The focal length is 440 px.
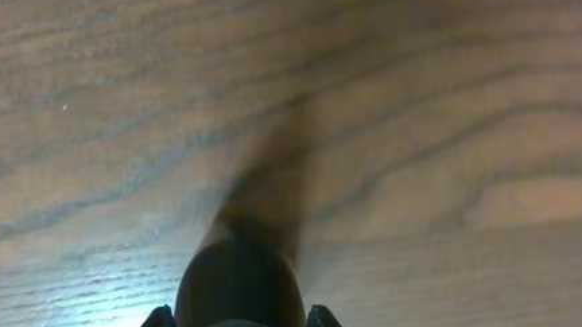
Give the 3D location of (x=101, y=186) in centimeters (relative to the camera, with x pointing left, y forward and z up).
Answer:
(7.5, 16.6, -0.9)

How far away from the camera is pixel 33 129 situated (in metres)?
0.16

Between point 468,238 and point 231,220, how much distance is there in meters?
0.09

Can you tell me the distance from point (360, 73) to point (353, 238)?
63 mm

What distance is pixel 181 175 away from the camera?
167 millimetres

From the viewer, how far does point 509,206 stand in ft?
0.58

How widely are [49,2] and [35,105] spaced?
0.04m

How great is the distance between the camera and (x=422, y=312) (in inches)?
7.01

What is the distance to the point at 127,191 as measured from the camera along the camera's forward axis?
167 mm

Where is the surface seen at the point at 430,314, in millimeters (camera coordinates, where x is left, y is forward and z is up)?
(-55, 178, -60)

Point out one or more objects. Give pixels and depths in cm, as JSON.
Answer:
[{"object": "bottle", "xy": [236, 284], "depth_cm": 9.5}]

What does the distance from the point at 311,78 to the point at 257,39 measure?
2.5 cm

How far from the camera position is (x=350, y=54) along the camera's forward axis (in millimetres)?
167

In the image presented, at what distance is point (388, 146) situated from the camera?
171 mm

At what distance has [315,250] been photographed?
0.568ft
